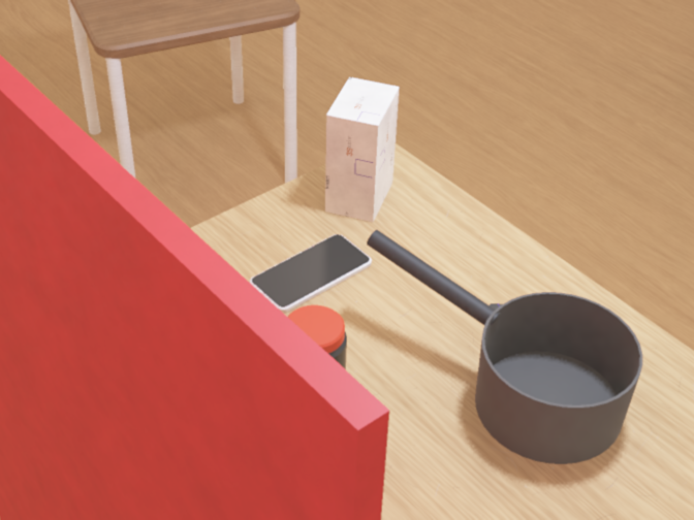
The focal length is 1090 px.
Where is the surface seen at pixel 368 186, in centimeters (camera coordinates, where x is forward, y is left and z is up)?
(142.2, -2.8, 9.6)

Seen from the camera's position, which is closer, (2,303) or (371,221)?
(2,303)

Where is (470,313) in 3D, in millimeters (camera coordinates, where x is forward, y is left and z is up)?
(1208, -136, -59)

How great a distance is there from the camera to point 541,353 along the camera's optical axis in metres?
1.28

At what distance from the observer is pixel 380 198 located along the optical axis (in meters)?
1.47

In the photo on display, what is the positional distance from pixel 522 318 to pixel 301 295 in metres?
0.27

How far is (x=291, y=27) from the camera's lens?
90.46 inches

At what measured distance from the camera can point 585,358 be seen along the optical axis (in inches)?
49.88

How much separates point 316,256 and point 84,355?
1.931 ft

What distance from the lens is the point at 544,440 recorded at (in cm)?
114.1

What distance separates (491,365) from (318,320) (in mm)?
188

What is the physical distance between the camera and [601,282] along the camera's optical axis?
2358 mm

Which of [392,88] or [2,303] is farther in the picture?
[392,88]

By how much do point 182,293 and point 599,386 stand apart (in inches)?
29.28

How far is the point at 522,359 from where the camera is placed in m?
1.27

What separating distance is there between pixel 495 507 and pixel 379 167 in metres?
0.49

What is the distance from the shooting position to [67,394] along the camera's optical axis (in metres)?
0.92

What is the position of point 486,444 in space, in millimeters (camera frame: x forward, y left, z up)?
(1183, -152, -200)

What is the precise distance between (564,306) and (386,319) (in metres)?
0.22

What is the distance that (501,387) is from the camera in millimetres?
1133
